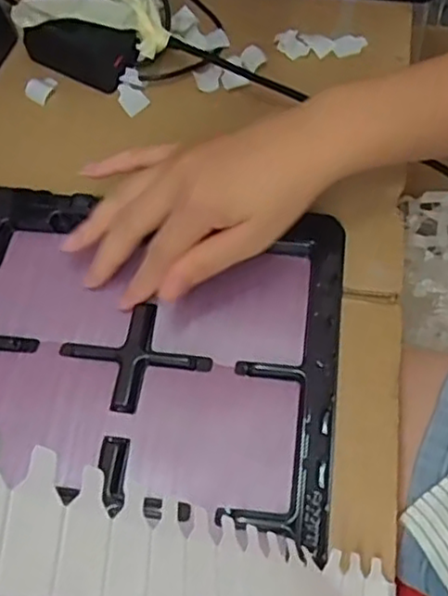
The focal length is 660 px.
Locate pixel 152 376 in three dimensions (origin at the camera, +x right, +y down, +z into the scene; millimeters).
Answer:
(-41, 45, 383)

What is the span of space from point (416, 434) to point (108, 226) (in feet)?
0.91

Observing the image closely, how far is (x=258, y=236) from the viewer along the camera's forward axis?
0.36 metres

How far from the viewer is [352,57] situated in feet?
1.57

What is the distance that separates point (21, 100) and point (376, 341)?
302 millimetres

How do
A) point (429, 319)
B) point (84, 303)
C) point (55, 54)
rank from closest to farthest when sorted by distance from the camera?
point (84, 303) < point (55, 54) < point (429, 319)

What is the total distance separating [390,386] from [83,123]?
0.28 metres

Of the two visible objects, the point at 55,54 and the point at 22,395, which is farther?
the point at 55,54

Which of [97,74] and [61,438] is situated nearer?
[61,438]

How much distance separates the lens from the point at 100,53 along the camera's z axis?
0.45 meters

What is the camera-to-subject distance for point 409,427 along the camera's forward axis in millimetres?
493

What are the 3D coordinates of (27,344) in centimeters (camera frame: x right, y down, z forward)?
(-11.7, 2.7, 39.7)

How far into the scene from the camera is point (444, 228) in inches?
44.06

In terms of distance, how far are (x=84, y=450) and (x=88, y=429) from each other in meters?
0.01

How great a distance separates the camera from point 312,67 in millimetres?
476

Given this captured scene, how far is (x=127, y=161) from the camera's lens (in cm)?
39.5

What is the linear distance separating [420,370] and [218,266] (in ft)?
0.79

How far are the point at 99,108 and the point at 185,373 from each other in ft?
0.68

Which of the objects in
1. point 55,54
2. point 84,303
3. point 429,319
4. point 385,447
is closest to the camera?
point 385,447

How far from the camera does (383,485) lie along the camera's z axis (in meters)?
0.36

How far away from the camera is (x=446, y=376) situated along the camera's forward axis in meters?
0.52

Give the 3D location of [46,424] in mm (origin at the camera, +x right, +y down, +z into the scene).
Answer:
(-99, 71, 376)

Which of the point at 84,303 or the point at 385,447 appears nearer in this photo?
the point at 385,447
